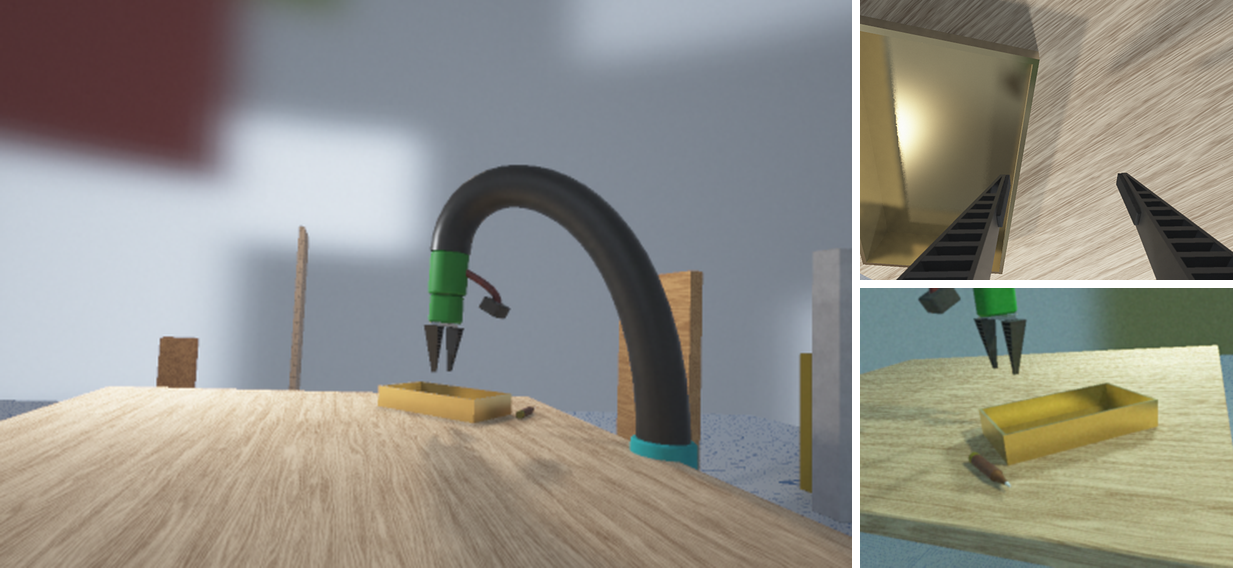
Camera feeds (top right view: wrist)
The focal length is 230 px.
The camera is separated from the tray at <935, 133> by 20.4 centimetres.
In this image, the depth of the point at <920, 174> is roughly 22.4 centimetres.
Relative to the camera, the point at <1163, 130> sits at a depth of 21.7 centimetres.
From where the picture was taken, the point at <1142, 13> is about 16.9 centimetres away.
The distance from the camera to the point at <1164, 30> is 17.5 centimetres.
